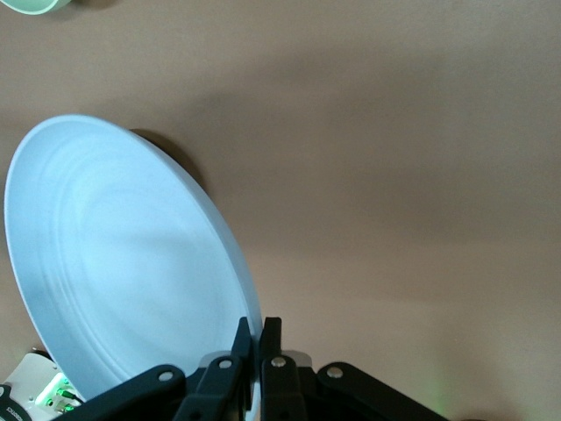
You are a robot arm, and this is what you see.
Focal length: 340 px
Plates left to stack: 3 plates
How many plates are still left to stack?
There are 3 plates left to stack.
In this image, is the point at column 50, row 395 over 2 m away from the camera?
No.
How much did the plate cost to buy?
Can't tell from the photo.
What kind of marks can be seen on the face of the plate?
It has faint curved, ring-like lines on its face.
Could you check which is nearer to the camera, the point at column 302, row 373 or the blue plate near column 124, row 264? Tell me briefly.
Looks like the point at column 302, row 373.
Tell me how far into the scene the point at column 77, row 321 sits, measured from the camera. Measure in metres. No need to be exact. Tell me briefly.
0.23 m, roughly.
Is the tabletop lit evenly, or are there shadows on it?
The lighting is uneven, with soft shadows across the surface.
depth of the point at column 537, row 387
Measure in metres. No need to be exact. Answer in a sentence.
The camera is 0.49 m from the point at column 537, row 387.
